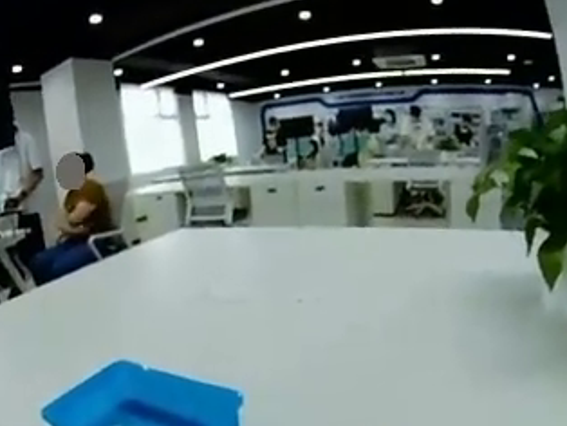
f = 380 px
Compute the depth of the spot at [257, 190] in camera coordinates. Answer in meters.
Answer: 2.96m
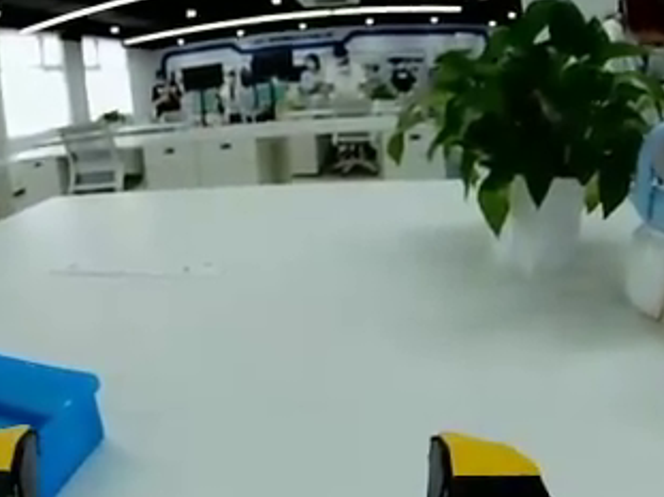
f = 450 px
Compute the depth of the spot at [413, 207] in camera coordinates. Answer in meters.
Answer: 0.88m
